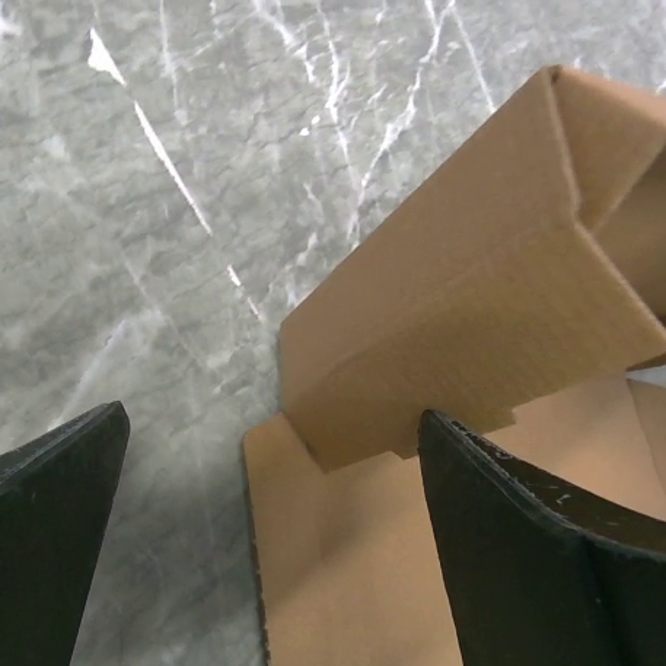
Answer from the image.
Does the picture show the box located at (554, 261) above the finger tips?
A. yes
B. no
A.
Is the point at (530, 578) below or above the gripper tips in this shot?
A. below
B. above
A.
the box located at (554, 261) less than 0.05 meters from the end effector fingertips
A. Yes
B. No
B.
